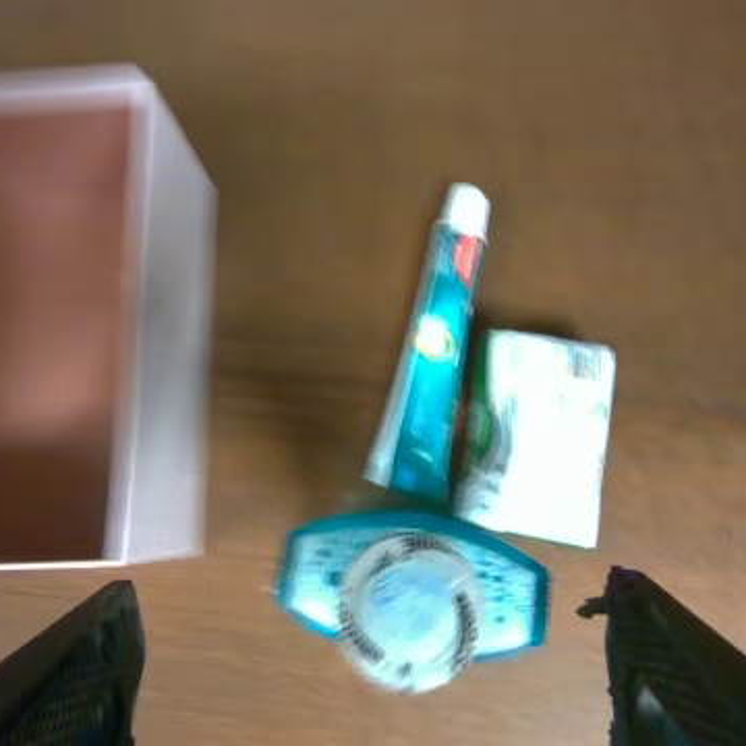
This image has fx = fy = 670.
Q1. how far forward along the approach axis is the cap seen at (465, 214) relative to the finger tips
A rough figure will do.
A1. 10 inches ahead.

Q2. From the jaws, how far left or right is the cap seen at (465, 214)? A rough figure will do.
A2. 2 inches to the right, more or less.

